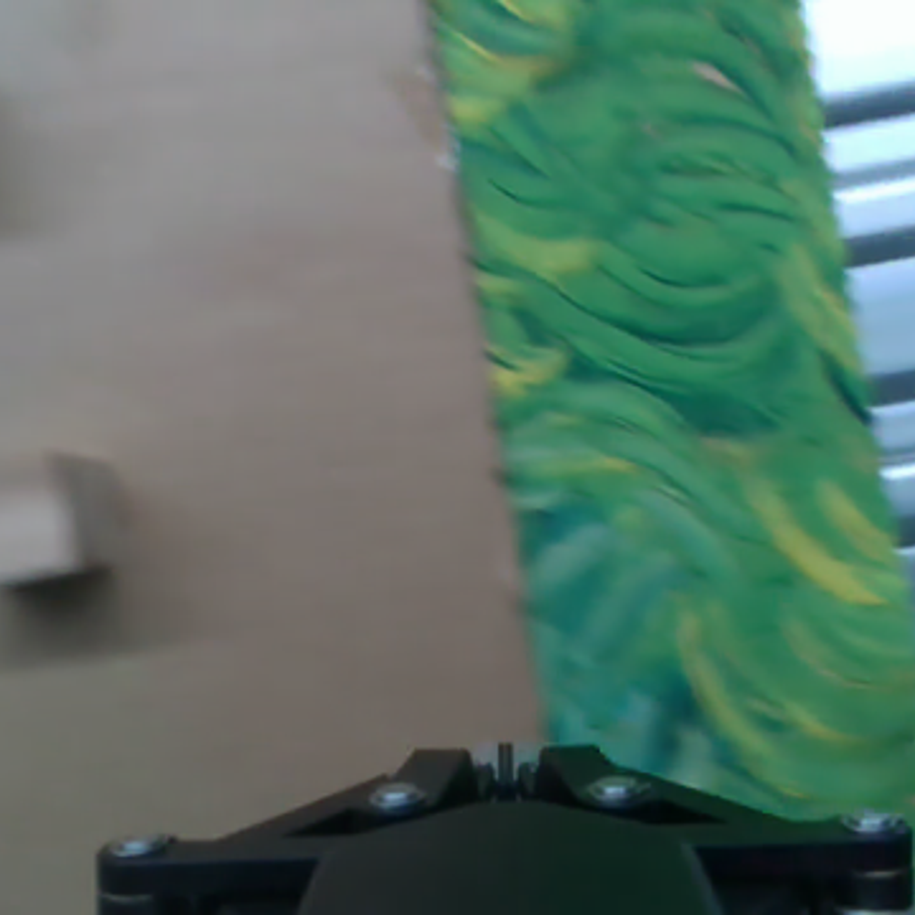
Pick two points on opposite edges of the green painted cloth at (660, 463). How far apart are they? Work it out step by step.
True span ≈ 10.1 cm
Edges: (511, 492), (868, 423)
Span in the image = √((868 − 511)² + (492 − 423)²) = 364 px
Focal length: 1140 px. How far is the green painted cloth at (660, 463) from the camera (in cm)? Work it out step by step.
Depth = focal length × true span / span in the image = 1140 × 10.1 / 364 = 31.6 cm
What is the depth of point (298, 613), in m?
0.306
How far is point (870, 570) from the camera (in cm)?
31.7
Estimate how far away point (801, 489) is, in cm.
31.8
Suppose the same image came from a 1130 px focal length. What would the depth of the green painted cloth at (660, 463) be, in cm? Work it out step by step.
Depth = focal length × true span / span in the image = 1130 × 10.1 / 364 = 31.4 cm
